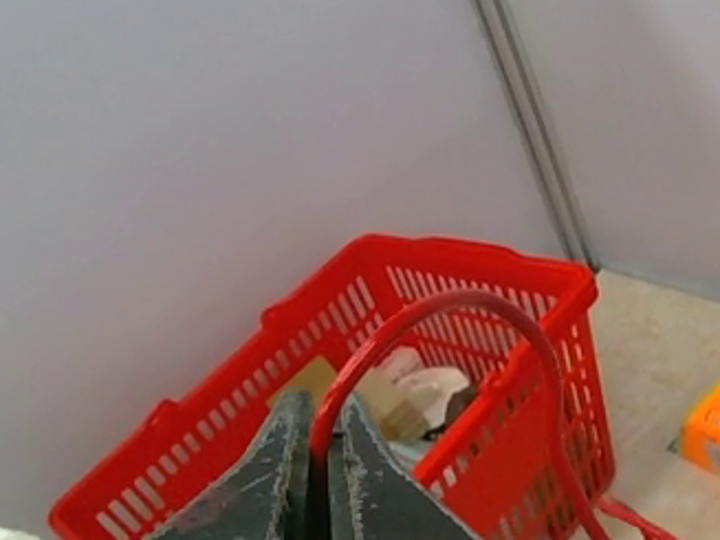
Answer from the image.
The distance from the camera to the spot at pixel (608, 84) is 96.1 centimetres.
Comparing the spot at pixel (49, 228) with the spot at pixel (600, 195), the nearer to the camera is the spot at pixel (49, 228).
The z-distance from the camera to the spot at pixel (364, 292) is 95.9 centimetres.
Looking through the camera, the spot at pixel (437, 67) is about 100.3 centimetres away.
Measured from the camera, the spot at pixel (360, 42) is 94.1 centimetres away.
